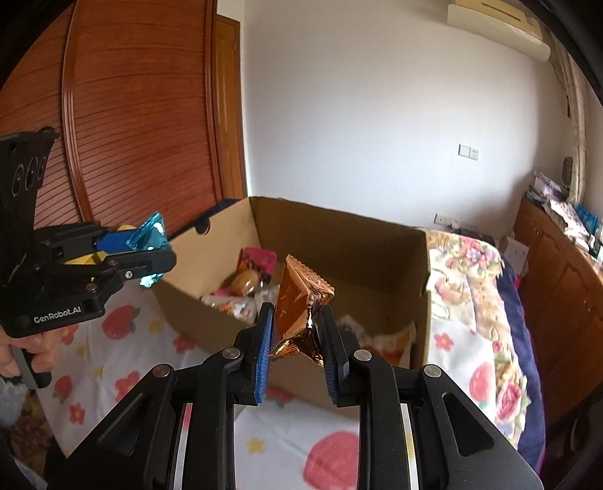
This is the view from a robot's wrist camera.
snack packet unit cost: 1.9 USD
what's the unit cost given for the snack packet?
1.9 USD

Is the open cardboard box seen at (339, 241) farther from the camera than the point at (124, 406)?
Yes.

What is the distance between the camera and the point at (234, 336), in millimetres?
193 millimeters.

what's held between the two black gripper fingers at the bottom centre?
a shiny copper foil packet

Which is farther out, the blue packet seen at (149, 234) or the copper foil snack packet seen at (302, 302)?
The blue packet lies farther out.

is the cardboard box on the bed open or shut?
The cardboard box is open.

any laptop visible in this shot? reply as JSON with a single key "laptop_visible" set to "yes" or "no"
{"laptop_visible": "no"}

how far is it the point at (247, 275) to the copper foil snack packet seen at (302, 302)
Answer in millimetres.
257 millimeters

